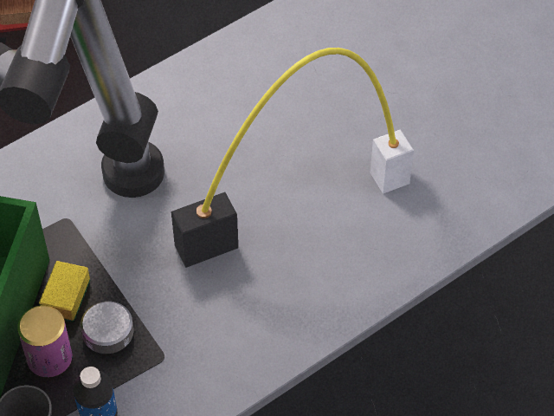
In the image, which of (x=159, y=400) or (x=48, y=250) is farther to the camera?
(x=48, y=250)

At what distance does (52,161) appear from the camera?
2566mm

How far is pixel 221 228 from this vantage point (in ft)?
7.820

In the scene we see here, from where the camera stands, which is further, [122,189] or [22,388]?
[122,189]

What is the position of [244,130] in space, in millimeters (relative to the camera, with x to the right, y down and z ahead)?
(-52, -123, 2257)

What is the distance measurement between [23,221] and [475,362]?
4.139 ft

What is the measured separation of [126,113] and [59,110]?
124.3 cm

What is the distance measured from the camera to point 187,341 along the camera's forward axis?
2349 mm

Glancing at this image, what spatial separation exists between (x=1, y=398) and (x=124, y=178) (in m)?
0.490

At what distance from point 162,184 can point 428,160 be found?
1.582ft

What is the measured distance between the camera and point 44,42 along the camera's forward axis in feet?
6.919

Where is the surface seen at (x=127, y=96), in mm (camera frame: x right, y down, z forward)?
(-247, -184, 2351)

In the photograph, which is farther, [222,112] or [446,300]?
[446,300]

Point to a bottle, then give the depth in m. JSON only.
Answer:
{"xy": [94, 393], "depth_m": 2.177}

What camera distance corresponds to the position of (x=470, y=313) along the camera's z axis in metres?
3.231

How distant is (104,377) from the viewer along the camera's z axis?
2.195 meters

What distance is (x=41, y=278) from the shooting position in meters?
2.412

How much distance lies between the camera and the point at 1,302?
86.90 inches
